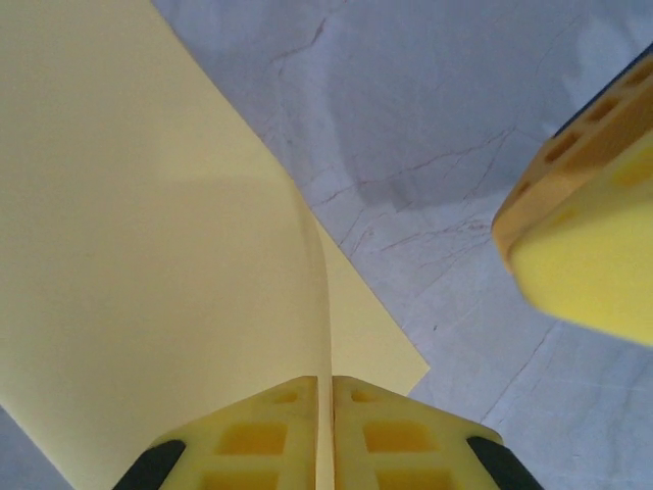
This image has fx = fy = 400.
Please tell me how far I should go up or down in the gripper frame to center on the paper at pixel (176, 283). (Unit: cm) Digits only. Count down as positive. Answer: -1.3
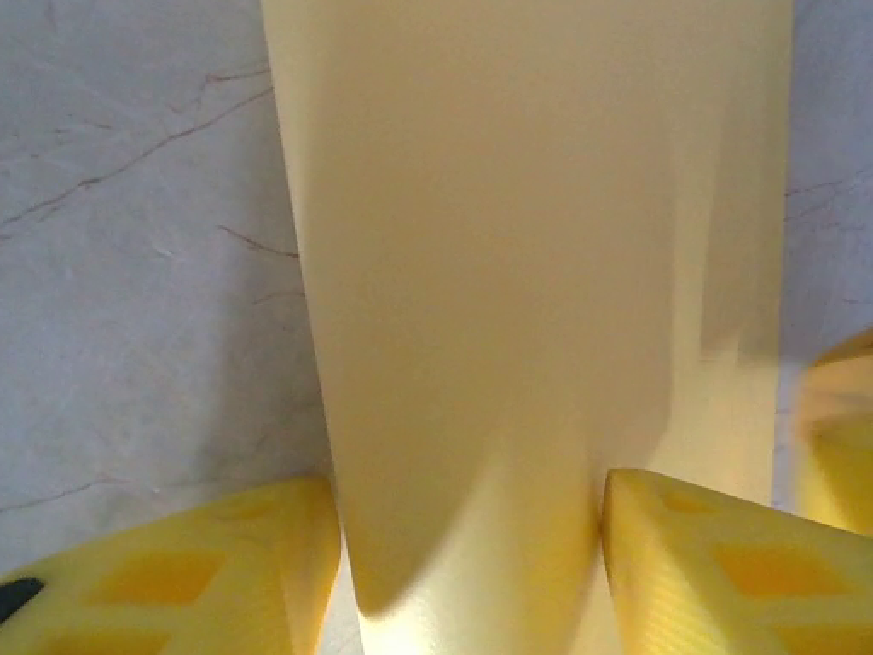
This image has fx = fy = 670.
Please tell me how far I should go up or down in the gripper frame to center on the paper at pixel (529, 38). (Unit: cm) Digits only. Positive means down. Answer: -5.9
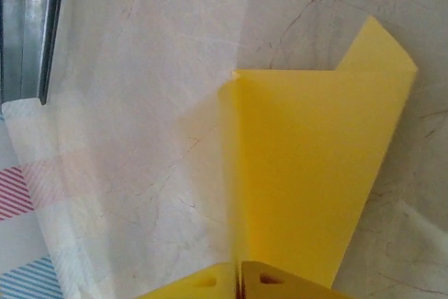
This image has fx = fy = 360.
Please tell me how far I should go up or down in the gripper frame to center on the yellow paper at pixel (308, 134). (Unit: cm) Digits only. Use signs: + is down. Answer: -2.9
